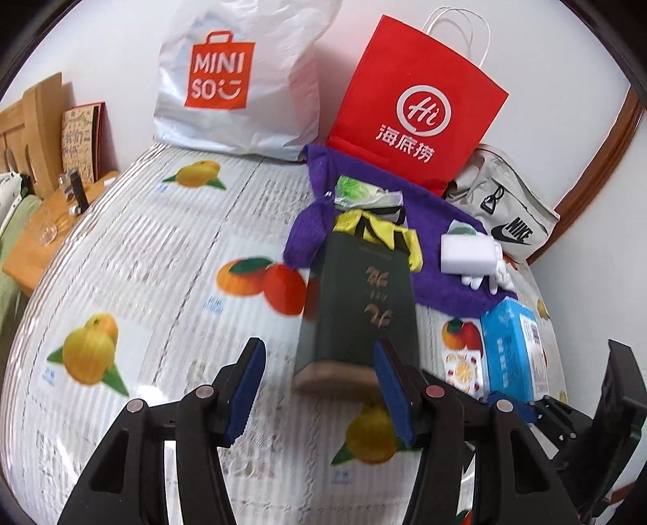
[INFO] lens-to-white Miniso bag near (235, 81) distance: 0.200 metres
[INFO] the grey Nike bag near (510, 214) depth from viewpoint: 0.380 metres
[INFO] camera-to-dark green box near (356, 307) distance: 0.162 metres
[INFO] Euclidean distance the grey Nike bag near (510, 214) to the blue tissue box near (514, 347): 0.306 metres
